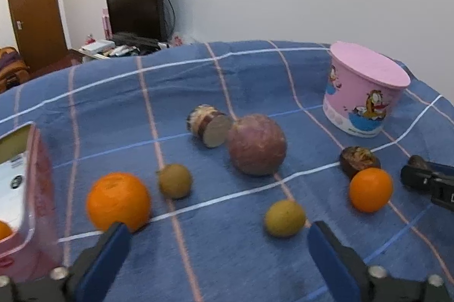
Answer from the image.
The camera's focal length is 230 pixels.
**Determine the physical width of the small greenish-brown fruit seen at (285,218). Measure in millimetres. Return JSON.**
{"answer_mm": 29}

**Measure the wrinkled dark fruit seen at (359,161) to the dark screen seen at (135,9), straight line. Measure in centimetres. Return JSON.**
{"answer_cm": 168.3}

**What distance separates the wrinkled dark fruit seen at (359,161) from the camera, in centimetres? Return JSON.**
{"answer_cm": 18.1}

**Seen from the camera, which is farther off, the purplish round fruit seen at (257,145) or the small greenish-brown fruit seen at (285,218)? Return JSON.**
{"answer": "purplish round fruit"}

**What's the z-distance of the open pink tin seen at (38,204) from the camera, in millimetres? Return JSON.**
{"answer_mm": 132}

